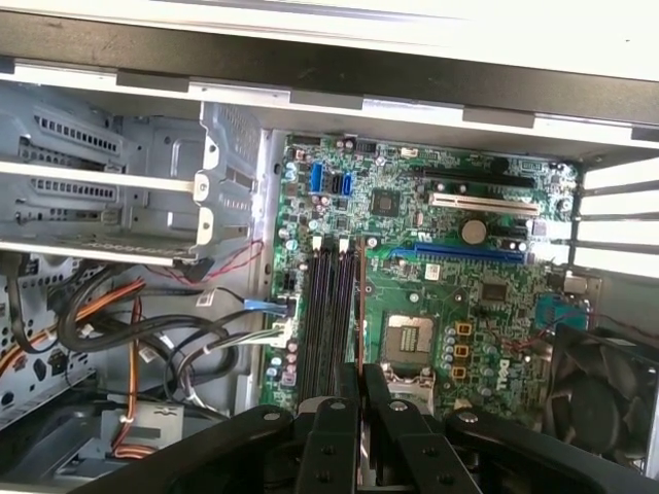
**Find the real distance, not the image one, between the grey drive cage located at (124,176) and the green motherboard located at (431,273). Use centimeters. No need to be exact.**
Around 24 centimetres, point to point.

**Please report the distance between the lens and the round coin battery located at (474,230). Use centimeters. No need to be exact.**
Maybe 33 centimetres.

**what depth is the open processor socket located at (412,334) at
Use centimeters. No need to be exact.**
Around 34 centimetres.

**Which sits closer to the camera, the green motherboard located at (431,273) or the grey drive cage located at (124,176), in this frame?**
Should be the grey drive cage.

**What's the camera depth reading for the surface at (178,212) in centimeters? No need to be exact.**
The camera is 35 centimetres from the surface at (178,212).

**Is the surface at (391,24) farther from the camera than the surface at (41,304), or is it the other way around?**
The surface at (391,24) is the more distant one.

**Where along the depth axis is the surface at (174,373), counting from the camera in centimeters? No need to be exact.**
Maybe 32 centimetres.

